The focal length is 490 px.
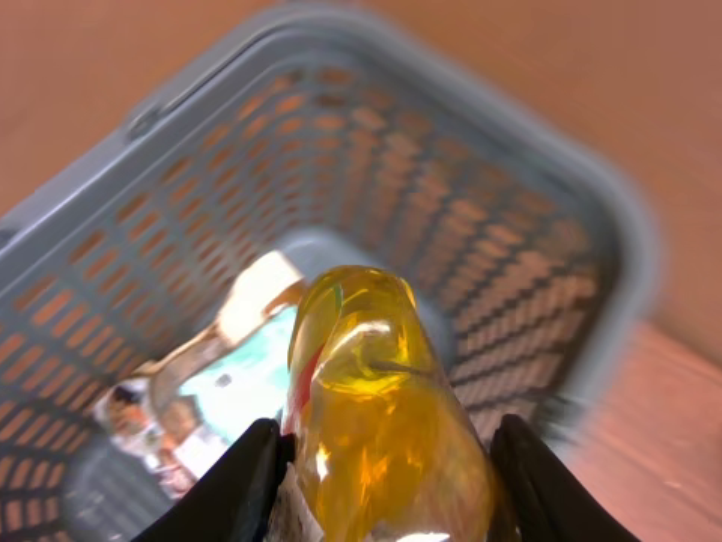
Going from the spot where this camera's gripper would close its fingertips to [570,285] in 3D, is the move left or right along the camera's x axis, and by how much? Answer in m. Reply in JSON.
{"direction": "right", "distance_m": 0.146}

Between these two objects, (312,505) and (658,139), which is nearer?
(312,505)

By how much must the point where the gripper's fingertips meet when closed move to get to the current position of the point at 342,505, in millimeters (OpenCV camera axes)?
(-5, 7, -11)

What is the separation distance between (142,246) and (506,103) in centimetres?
26.6

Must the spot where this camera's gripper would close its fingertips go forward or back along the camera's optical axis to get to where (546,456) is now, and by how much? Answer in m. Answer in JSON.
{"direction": "back", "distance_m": 0.021}

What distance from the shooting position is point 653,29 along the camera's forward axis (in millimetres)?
365

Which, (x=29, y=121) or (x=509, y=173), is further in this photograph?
(x=29, y=121)

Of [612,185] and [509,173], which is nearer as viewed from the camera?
[612,185]

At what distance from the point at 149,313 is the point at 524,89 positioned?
1.318ft

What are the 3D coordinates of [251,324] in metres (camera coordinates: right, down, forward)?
(-0.104, 0.051, 0.472)

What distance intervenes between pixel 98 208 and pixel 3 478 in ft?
0.687

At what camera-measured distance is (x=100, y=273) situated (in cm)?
32.1

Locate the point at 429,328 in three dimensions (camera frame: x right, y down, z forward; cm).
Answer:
(7.3, 6.2, 52.1)

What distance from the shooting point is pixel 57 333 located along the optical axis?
0.317 metres

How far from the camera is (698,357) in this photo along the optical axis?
0.583 meters

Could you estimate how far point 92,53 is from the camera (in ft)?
1.442

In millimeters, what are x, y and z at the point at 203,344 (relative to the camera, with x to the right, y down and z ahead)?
(-144, 67, 450)

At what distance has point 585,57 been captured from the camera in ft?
1.357

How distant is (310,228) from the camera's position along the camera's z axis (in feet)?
1.797

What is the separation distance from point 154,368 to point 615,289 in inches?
14.90

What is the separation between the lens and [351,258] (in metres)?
0.548

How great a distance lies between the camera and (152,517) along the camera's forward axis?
1.385 feet

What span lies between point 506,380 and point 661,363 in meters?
0.336

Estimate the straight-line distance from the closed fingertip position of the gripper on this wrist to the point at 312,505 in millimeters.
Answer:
15

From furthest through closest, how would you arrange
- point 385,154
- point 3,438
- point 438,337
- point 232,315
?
point 438,337 → point 232,315 → point 385,154 → point 3,438

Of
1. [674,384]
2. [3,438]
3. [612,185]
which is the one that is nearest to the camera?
[612,185]

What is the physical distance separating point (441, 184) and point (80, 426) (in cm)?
35.7
